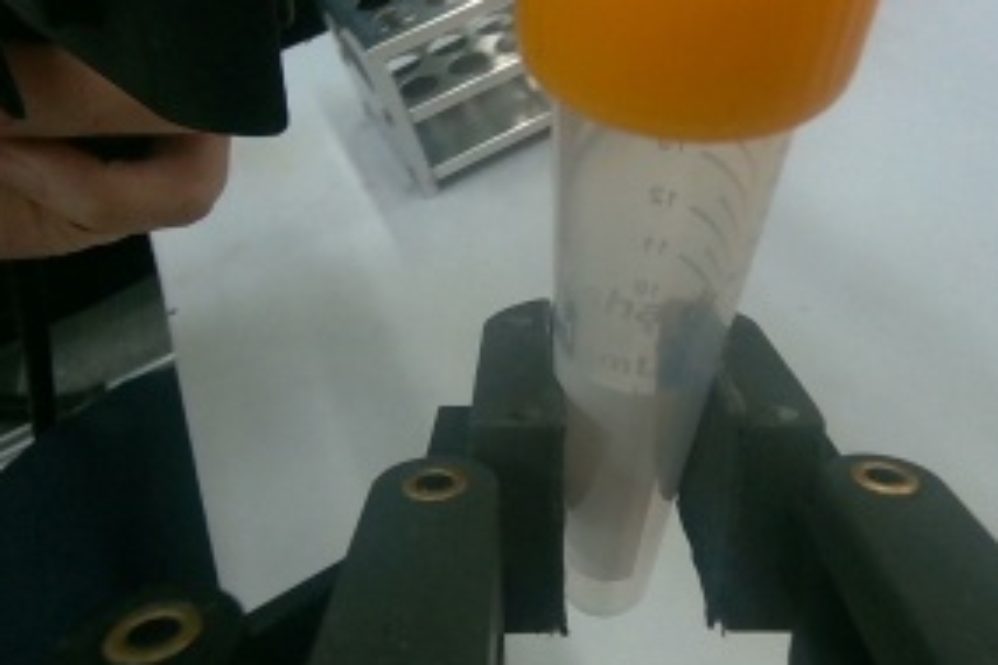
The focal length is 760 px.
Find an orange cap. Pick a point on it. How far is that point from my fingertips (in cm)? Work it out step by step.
Where the fingertips would meet: at (619, 418), depth ≈ 11.2 cm
Orange cap: at (691, 47), depth ≈ 4.5 cm
Ahead = object depth − fingertip depth = 4.5 − 11.2 = -6.7 cm
Right of the fingertips ≈ -0.1 cm
Down from the fingertips ≈ -2.6 cm
Total distance = √(ahead² + right² + down²) = √((-6.7)² + (-0.1)² + (-2.6)²) = 7.2 cm
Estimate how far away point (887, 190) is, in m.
0.287
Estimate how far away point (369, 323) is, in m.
0.301
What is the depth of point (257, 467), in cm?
26.7
